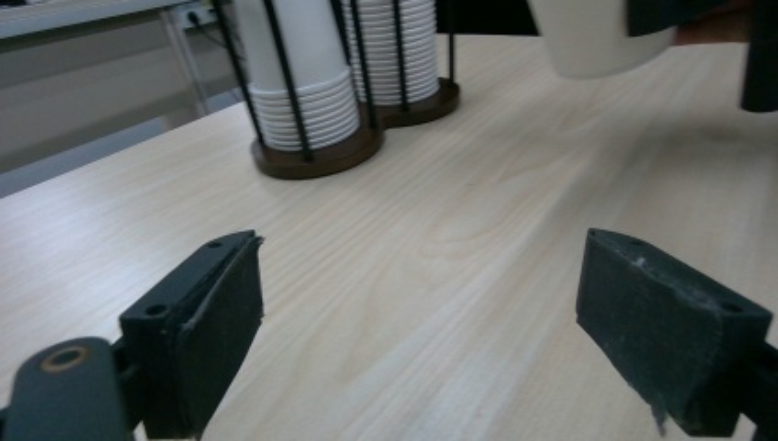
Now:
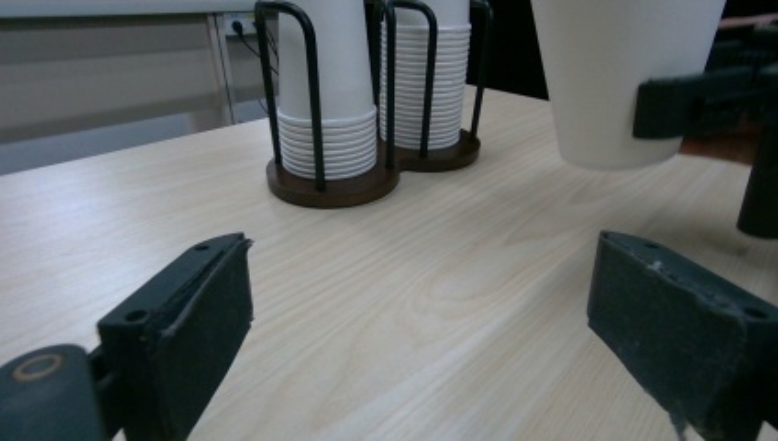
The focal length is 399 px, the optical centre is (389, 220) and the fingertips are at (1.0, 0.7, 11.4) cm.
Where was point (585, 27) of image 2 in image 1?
out of view
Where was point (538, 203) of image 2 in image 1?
[527, 135]
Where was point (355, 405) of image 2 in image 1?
[379, 352]
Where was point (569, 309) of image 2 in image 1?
[573, 229]
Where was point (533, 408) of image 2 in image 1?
[552, 326]
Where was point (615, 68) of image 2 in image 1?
out of view
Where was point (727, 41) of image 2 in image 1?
out of view
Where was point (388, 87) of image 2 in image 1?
[358, 45]
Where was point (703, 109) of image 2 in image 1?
out of view
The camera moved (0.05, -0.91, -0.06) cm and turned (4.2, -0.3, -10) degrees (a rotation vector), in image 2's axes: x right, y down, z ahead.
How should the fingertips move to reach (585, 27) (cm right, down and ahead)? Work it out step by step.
Match in image 1: out of view, so can't triangulate
Estimated depth ≈ 15.9 cm
Right of the camera = (x - centre x) * depth / focal length = (585 - 389) * 15.9 / 399 = 7.8 cm
Down from the camera = (y - centre y) * depth / focal length = (27 - 220) * 15.9 / 399 = -7.7 cm
Offset = (right, down, depth) - fingertips = (7.8, -7.7, 15.9) - (1.0, 0.7, 11.4) = (6.8, -8.4, 4.5) cm
If I closed now, would that point be between the fingertips? no
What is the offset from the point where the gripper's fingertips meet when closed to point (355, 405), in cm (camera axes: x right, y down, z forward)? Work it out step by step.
Match in image 1: (379, 352)
Lens distortion: small
Without the rotation = (379, 352) rotated by (-4.2, 0.3, 10) degrees = (355, 381)
Disparity in y = 381 - 405 = -24 px
Pixels from centre = 381 - 220 = 161 px
Depth = (focal length * move down - pixels from centre * move ahead) / disparity = (399 * (-0.91) - 161 * (-0.06)) / (-24) = (-363.09 - (-9.66)) / (-24) = -353.43 / (-24) = 14.7 cm
Right of the camera = (x - centre x) * depth / focal length = (355 - 389) * 14.7 / 399 = -1.3 cm
Down from the camera = (y - centre y) * depth / focal length = (405 - 220) * 14.7 / 399 = 6.8 cm
Offset = (right, down, depth) - fingertips = (-1.3, 6.8, 14.7) - (1.0, 0.7, 11.4) = (-2.3, 6.1, 3.3) cm
If I closed now, would that point be between the fingertips? no
